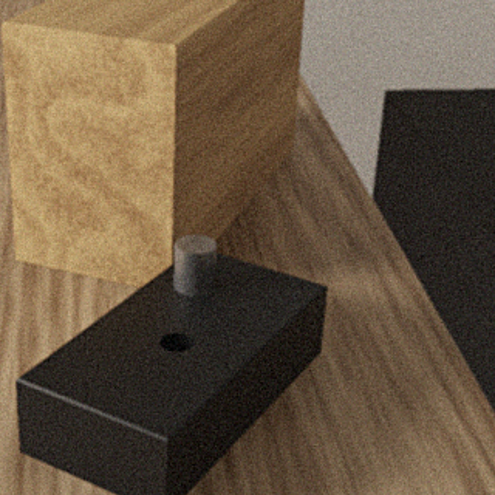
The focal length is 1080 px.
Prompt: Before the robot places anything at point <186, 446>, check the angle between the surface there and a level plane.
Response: 90 deg.

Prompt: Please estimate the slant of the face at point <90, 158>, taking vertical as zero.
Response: 0 deg.

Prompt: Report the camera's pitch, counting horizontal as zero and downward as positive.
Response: 27 deg.

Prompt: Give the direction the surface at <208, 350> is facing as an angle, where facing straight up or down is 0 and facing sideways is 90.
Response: 0 deg.

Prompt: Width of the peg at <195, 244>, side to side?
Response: 0.4 inches.

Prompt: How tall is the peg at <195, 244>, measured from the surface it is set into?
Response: 0.5 inches.

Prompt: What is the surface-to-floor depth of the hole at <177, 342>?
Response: 0.2 inches.

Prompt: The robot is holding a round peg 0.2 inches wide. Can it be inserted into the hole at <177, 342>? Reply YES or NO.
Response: YES.

